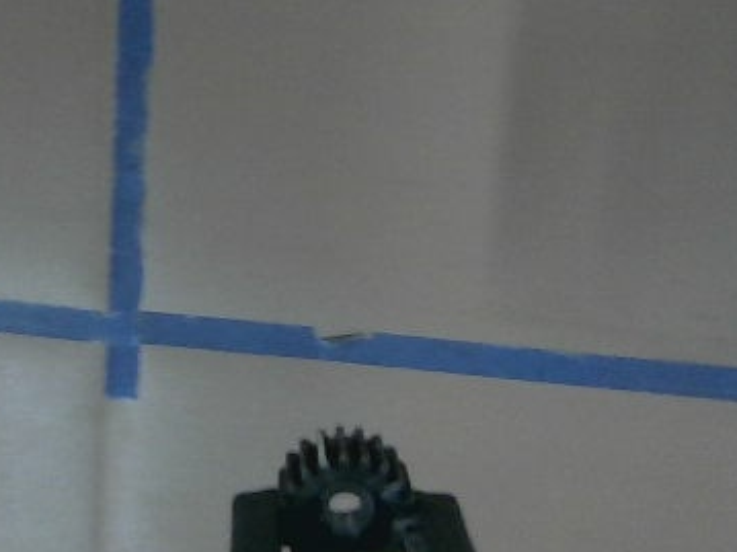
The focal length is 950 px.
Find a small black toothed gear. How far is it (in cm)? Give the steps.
Position in the image: (343, 487)
Endpoints: (280, 503), (411, 503)
Size in the image = 411 - 280 = 131 px
True size ~ 2.1 cm
Distance from the camera = focal length * true size / size in the image = 950 * 2.1 / 131 = 15.2 cm
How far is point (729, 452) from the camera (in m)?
0.271
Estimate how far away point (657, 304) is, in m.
0.264
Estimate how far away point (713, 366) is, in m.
0.266
